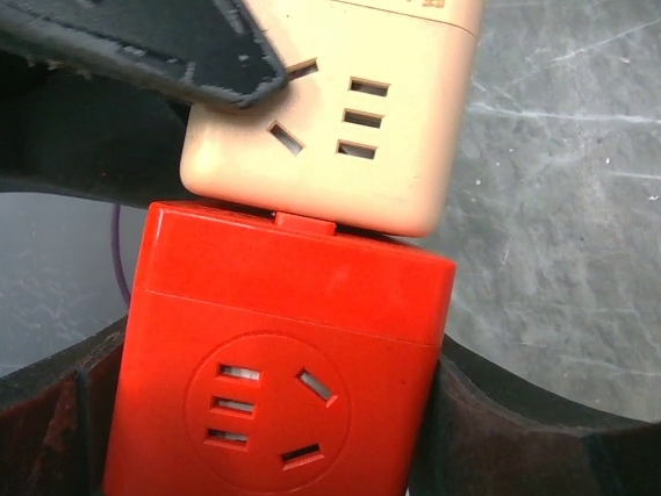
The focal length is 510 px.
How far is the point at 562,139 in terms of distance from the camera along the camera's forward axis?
0.296 metres

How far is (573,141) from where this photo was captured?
294 millimetres

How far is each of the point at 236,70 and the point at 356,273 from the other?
43 millimetres

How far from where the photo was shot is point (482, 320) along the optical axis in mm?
310

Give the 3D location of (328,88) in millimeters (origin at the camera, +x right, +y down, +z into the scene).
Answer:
(-1, -31, 97)

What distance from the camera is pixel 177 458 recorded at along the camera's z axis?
0.313 feet

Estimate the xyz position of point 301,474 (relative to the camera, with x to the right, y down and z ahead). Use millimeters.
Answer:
(-6, 44, 97)

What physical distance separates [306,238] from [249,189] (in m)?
0.016

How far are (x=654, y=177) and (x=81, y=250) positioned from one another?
1.468ft

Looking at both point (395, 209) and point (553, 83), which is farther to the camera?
point (553, 83)

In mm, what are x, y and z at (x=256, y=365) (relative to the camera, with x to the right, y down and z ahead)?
(-14, 22, 95)

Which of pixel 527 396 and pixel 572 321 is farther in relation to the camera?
pixel 572 321

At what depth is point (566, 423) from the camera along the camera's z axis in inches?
2.55

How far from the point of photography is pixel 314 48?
9.7 cm

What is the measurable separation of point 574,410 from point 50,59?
0.335 ft

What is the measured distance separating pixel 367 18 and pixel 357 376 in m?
0.069

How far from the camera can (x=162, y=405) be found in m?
0.094

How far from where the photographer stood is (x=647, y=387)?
274 millimetres

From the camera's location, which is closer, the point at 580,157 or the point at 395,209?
the point at 395,209

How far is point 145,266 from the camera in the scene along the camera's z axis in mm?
93

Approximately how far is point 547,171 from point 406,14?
0.230 meters
